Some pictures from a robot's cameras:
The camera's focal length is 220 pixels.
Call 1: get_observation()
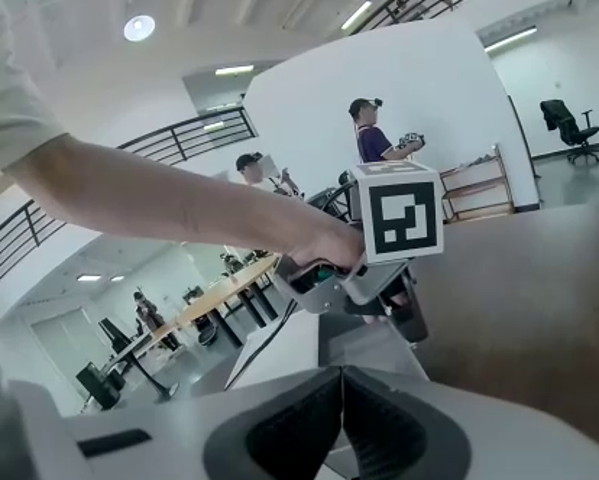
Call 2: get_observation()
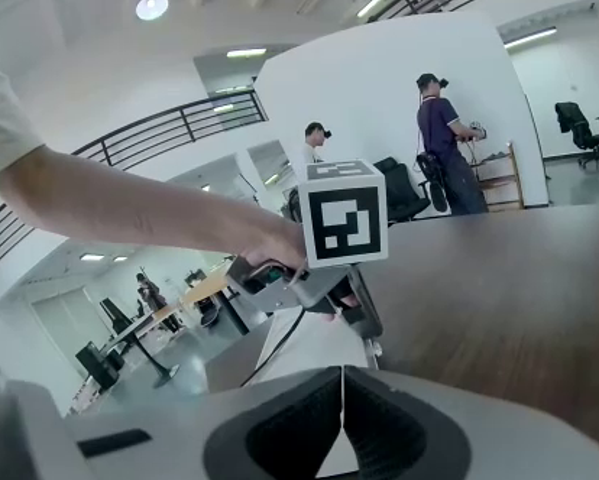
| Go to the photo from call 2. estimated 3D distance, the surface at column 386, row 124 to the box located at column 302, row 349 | 3.0 m |
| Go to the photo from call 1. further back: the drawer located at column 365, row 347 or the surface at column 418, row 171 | the drawer located at column 365, row 347 |
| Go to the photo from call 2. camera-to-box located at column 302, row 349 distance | 0.3 m |
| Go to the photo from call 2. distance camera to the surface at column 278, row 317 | 0.4 m |
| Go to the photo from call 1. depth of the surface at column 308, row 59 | 2.8 m |
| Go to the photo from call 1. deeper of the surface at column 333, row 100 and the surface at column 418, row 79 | the surface at column 333, row 100 |
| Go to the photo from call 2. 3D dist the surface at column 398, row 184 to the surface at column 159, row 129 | 4.2 m |
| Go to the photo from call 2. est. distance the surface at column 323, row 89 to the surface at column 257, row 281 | 3.6 m |
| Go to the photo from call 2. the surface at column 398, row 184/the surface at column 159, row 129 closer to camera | the surface at column 398, row 184 |
